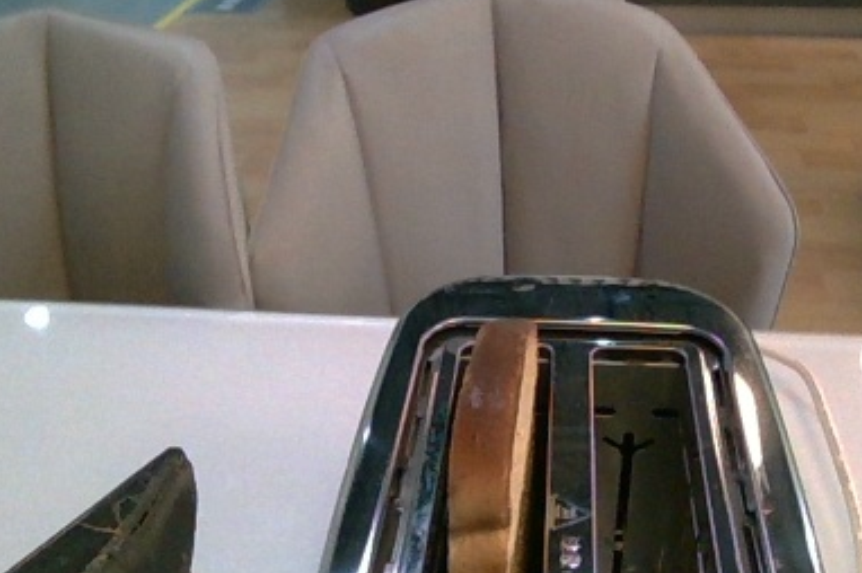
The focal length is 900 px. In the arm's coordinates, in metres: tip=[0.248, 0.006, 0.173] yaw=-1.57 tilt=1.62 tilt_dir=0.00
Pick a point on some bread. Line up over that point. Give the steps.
Bread: at (493, 432)
Going straight down, the gripper lands: below the picture
Offset right in the picture ~ -0.009 m
Offset up in the picture ~ 0.145 m
Picture right, in the arm's axes = (cos(yaw), sin(yaw)) = (cos(-1.57), sin(-1.57)) = (0.001, -1.000)
Picture up, in the arm's axes = (-sin(yaw), cos(yaw)) = (1.000, 0.001)
Move = offset right * picture right + offset up * picture up = -0.009 * (0.001, -1.000) + 0.145 * (1.000, 0.001) = (0.145, 0.009) m
New position = tip + move = (0.248, 0.006) + (0.145, 0.009) = (0.393, 0.015) m
Distance to move = sqrt(0.145**2 + 0.009**2) = 0.145 m
Lined up before the move (within 0.02 m)? 0.145 >= 0.02, so no
